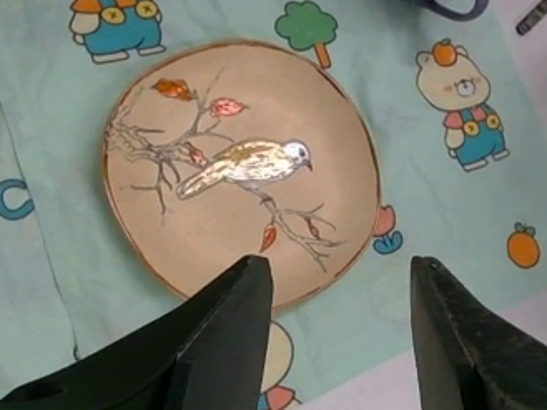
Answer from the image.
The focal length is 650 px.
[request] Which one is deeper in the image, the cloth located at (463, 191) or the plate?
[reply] It would be the cloth.
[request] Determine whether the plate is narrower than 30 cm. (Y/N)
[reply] Y
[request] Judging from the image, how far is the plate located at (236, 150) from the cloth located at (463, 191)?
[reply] approx 19.7 cm
